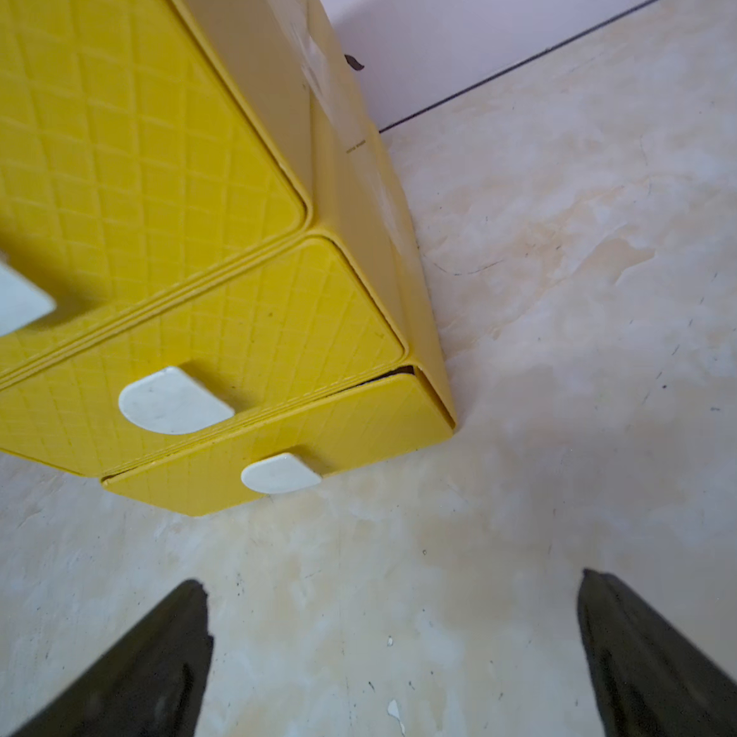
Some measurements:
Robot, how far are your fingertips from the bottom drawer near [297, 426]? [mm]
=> 123 millimetres
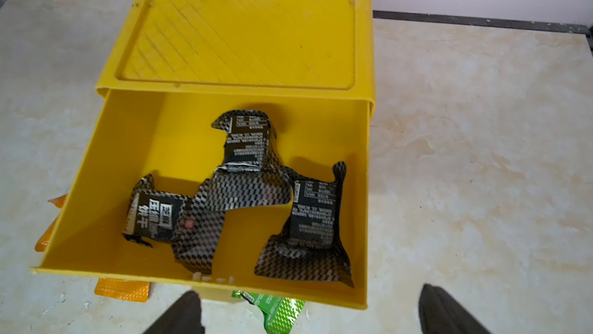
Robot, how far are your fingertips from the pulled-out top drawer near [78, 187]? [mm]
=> 170 millimetres
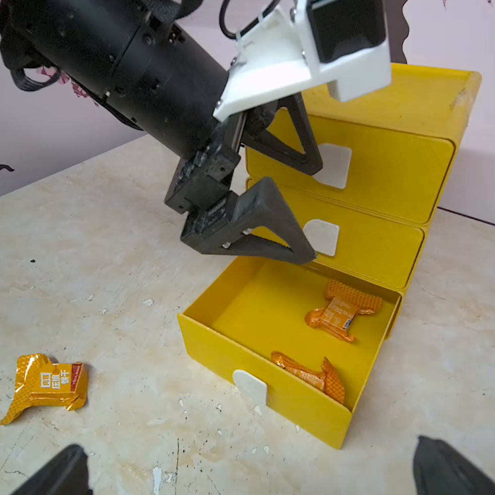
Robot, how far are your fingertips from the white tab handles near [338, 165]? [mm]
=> 260 millimetres
